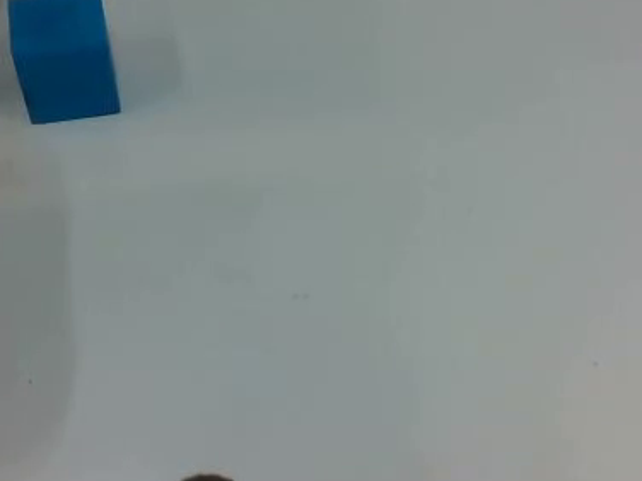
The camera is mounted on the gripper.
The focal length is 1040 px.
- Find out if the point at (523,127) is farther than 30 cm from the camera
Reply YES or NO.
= YES
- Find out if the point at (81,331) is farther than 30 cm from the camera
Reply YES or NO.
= YES
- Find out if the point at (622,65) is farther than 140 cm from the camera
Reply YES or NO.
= NO
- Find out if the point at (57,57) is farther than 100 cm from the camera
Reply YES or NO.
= NO
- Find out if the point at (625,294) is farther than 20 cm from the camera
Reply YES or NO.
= YES
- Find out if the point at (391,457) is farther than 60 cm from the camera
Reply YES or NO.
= NO
